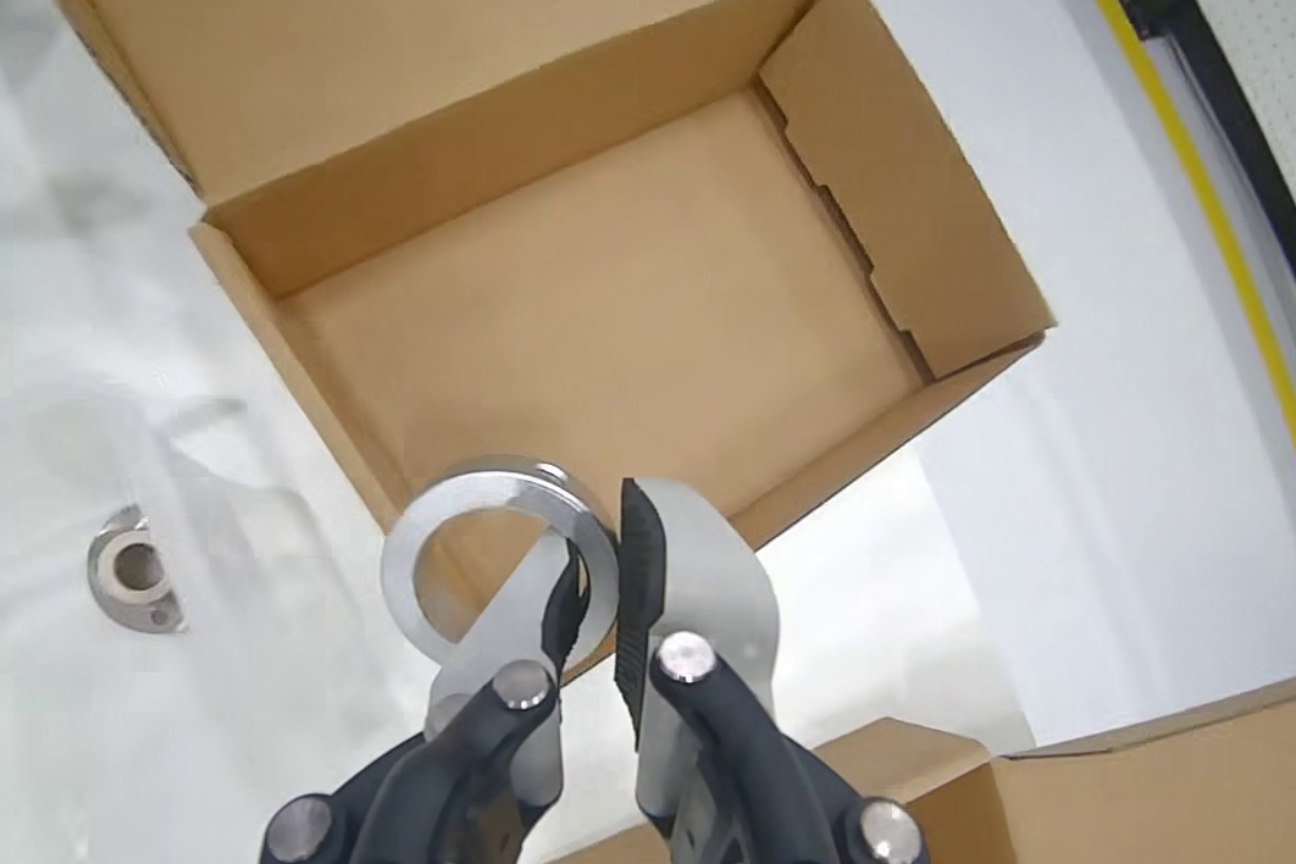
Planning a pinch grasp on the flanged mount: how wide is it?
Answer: Approximately 3.1 cm.
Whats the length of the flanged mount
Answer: Approximately 5.0 cm.
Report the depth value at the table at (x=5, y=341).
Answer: Approximately 24.0 cm.
